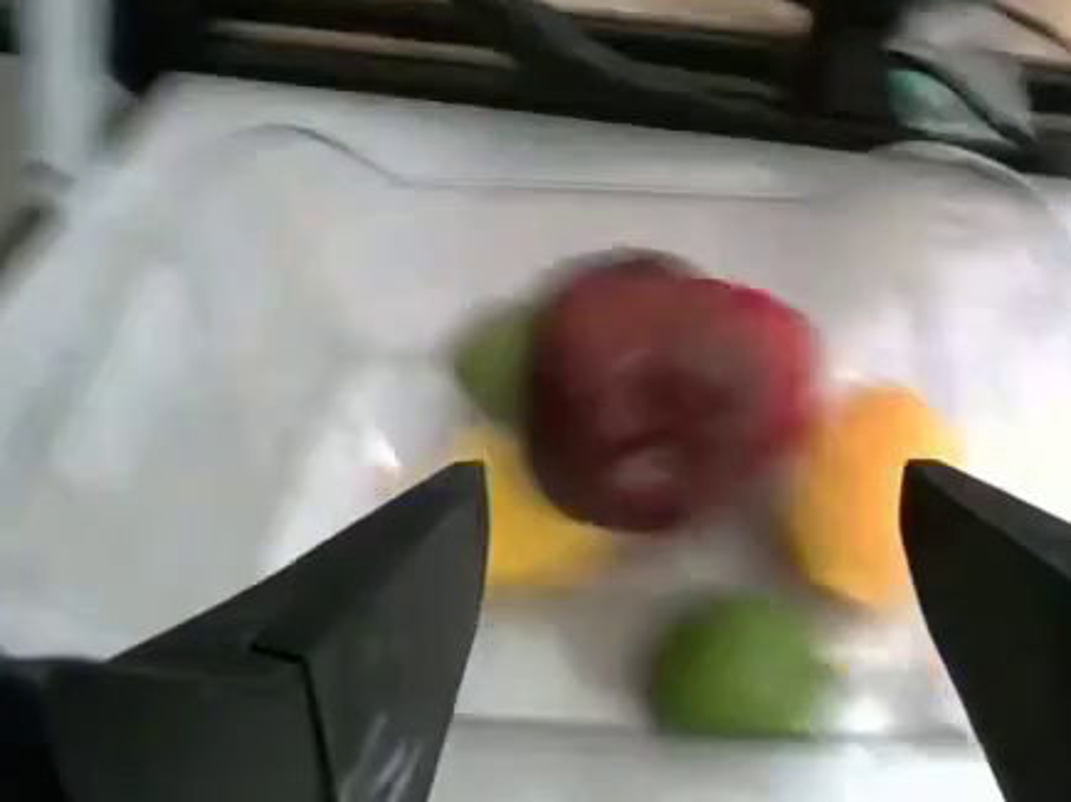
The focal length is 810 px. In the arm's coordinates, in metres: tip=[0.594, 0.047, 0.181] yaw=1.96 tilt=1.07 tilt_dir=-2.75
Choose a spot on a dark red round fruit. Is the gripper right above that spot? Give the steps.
Dark red round fruit: at (662, 396)
Where the gripper would land: (656, 780)
Error right in the image ≈ 0.001 m
Error up in the image ≈ 0.079 m
Image right, in the arm's axes = (cos(yaw), sin(yaw)) = (cos(1.96), sin(1.96)) = (-0.379, 0.925)
Image up, in the arm's axes = (-sin(yaw), cos(yaw)) = (-0.925, -0.379)
Move = error right · image right + error up · image up = 0.001 · (-0.379, 0.925) + 0.079 · (-0.925, -0.379) = (-0.073, -0.029) m
Target = tip + move = (0.594, 0.047) + (-0.073, -0.029) = (0.521, 0.018) m
Distance to move = √((-0.073)² + (-0.029)²) = 0.079 m
Lined up (within 0.02 m)? 0.079 ≥ 0.02, so no
